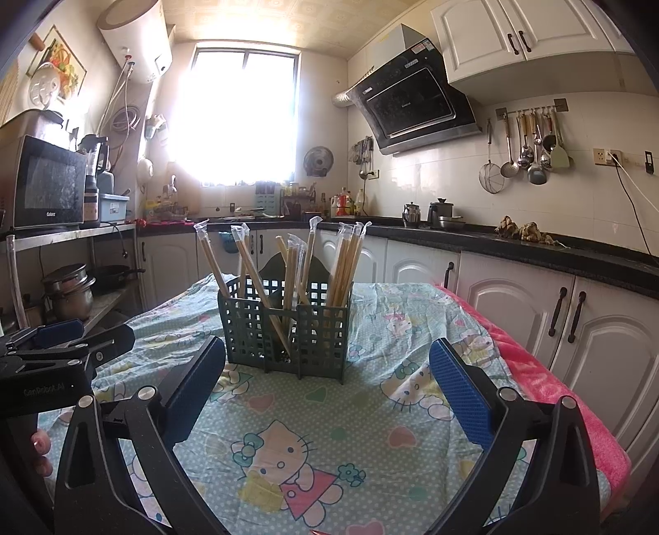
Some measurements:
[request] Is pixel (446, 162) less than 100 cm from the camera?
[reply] Nope
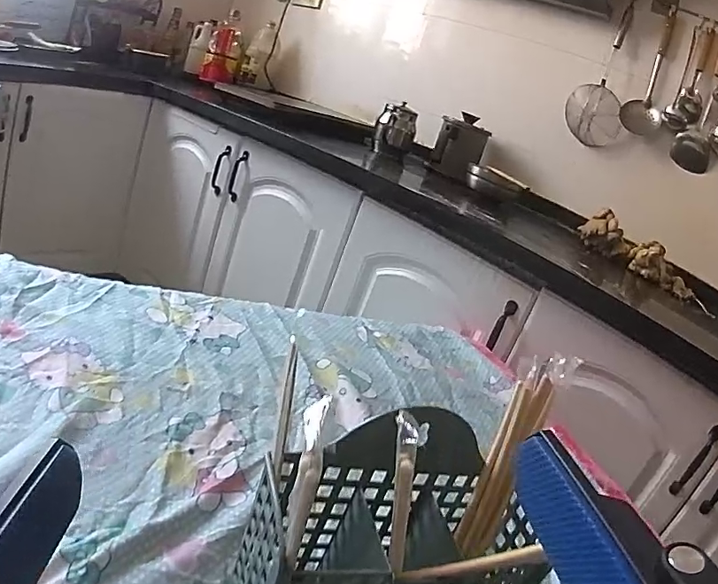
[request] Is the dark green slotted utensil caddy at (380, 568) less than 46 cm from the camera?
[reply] Yep
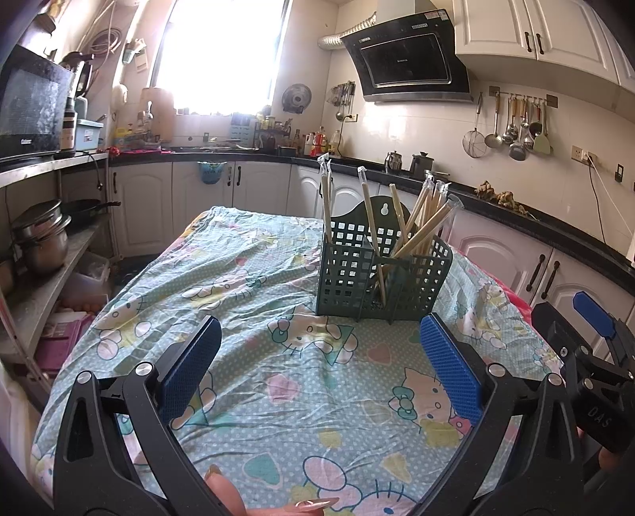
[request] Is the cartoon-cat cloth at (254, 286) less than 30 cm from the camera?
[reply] Nope
